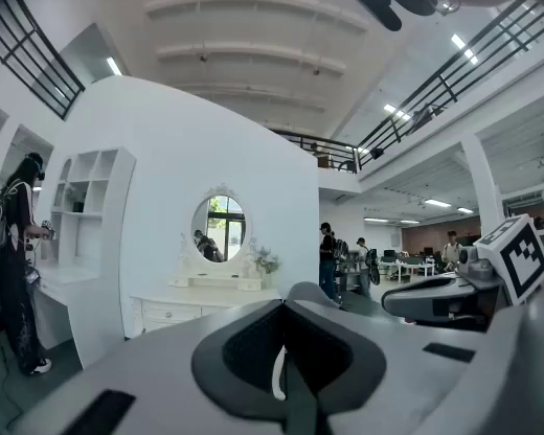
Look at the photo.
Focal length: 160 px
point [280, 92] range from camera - 14.3 feet
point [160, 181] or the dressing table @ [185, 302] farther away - Point [160, 181]
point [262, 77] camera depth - 13.0 feet
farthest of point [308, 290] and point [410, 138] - Point [410, 138]
